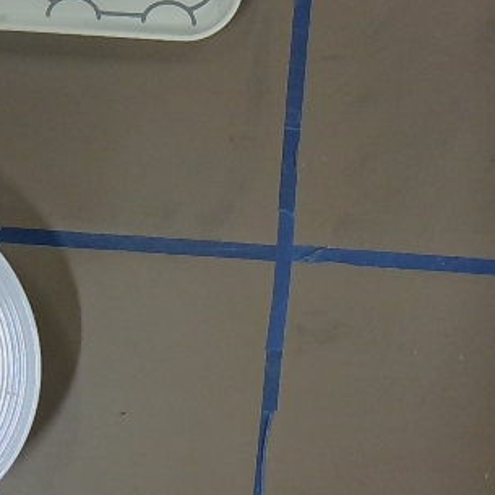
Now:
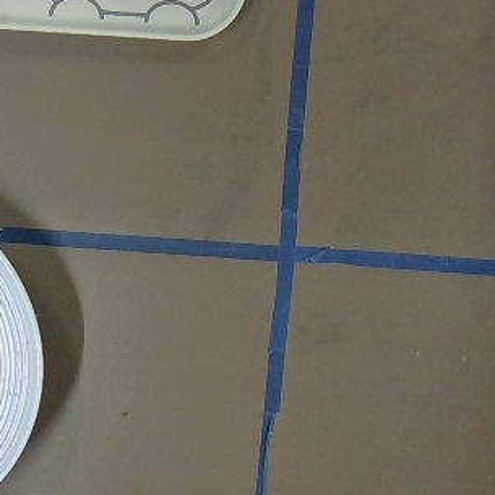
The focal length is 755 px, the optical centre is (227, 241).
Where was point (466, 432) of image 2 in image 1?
[464, 431]
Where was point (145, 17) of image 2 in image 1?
[142, 17]
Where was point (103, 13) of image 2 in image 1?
[100, 14]
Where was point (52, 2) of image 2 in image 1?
[50, 2]
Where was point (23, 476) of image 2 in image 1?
[22, 475]
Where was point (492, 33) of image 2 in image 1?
[488, 32]
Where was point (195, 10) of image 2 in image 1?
[192, 10]
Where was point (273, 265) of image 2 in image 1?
[271, 264]
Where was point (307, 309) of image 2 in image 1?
[305, 308]
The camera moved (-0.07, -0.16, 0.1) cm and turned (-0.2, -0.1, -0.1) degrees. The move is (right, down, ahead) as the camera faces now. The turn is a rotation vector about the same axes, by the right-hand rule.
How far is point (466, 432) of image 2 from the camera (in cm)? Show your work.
Match in image 1: (464, 431)
Lens distortion: small
Without the rotation = (464, 431) rotated by (0.2, 0.1, 0.1) degrees = (465, 429)
Parallax in y = 429 - 432 = -3 px, too small to triangulate
Estimated depth ≈ 48.5 cm
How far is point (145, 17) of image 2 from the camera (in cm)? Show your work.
Match in image 1: (142, 17)
Lens distortion: small
Without the rotation = (142, 17) rotated by (0.2, 0.1, 0.1) degrees = (144, 14)
Parallax in y = 14 - 17 = -3 px, too small to triangulate
Estimated depth ≈ 44.3 cm
